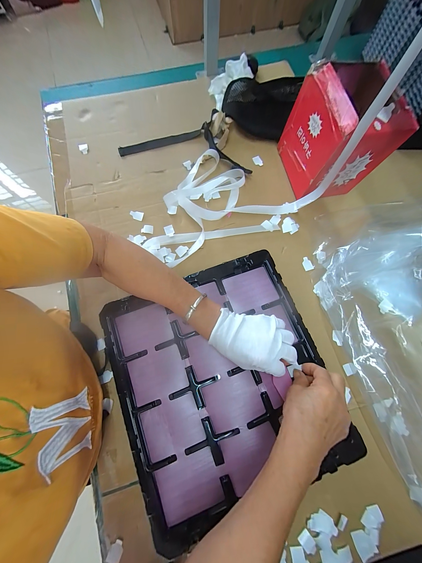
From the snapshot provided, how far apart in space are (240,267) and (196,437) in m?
0.30

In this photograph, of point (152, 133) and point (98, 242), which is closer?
point (98, 242)

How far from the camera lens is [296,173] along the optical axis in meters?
0.40

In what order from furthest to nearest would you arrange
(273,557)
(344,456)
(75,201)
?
(75,201)
(344,456)
(273,557)

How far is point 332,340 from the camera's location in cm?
34.2

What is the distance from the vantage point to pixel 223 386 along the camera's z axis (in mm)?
312

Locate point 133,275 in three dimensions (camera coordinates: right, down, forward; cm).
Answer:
(-11.2, -0.8, 27.8)

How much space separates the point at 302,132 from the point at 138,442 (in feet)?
1.95

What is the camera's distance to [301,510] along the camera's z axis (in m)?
0.27

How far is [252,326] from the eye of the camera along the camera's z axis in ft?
0.93

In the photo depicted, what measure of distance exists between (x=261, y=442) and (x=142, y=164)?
57.8cm

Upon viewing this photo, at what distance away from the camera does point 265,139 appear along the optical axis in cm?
45.6

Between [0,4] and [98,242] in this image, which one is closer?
[98,242]

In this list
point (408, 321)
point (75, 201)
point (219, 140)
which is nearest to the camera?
point (408, 321)

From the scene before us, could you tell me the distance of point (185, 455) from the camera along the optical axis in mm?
286

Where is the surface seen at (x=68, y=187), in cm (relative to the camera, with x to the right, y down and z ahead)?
(-30.1, -19.7, 41.2)

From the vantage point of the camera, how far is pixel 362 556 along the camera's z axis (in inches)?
9.81

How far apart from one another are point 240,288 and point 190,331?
12.3cm

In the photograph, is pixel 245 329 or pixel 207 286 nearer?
pixel 245 329

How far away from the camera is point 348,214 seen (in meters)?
0.38

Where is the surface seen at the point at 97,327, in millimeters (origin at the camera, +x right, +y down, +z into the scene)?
(-201, 82, 337)

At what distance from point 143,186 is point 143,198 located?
0.100 ft

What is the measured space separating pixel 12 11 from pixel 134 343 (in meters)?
2.73
